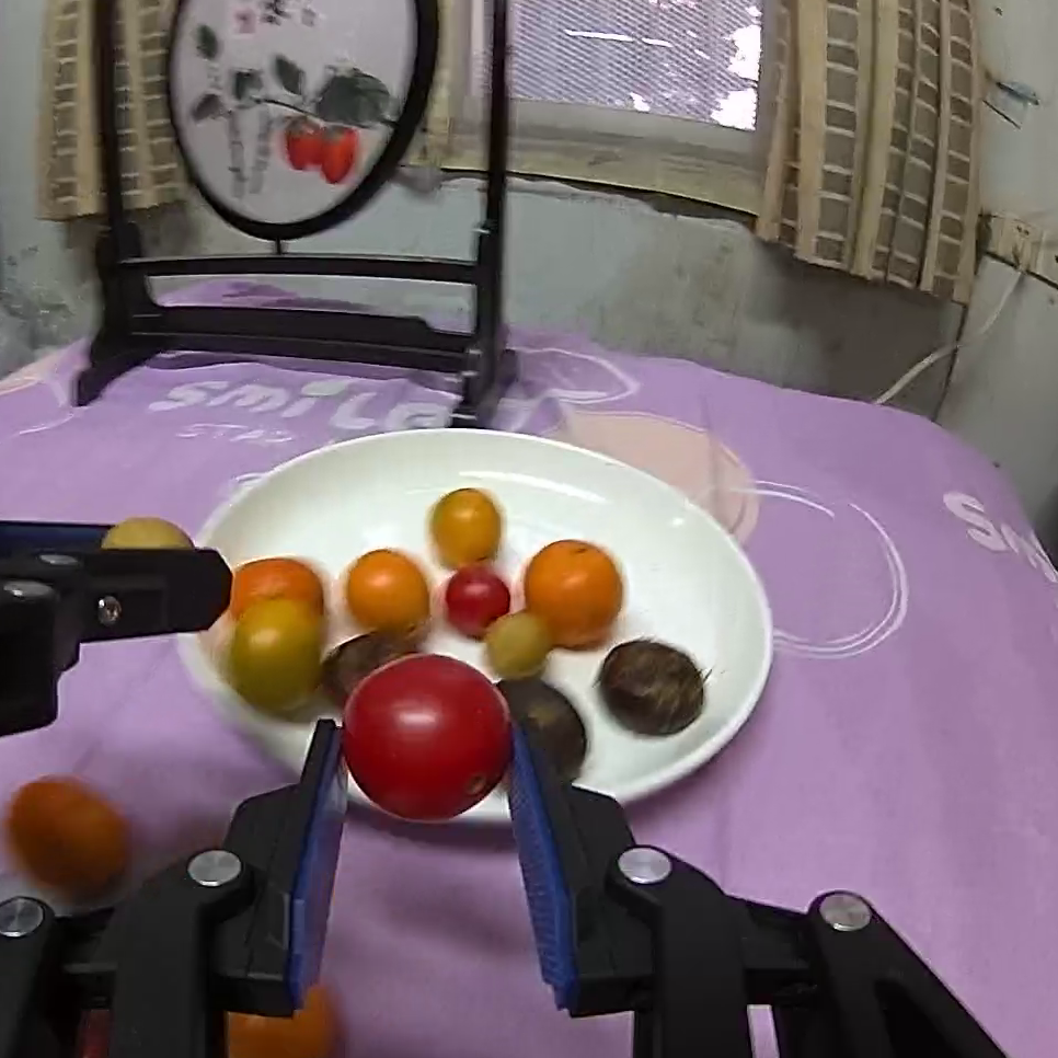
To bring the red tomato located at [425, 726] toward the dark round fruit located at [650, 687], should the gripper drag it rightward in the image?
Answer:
yes
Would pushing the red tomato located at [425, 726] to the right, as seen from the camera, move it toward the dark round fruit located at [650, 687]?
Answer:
yes
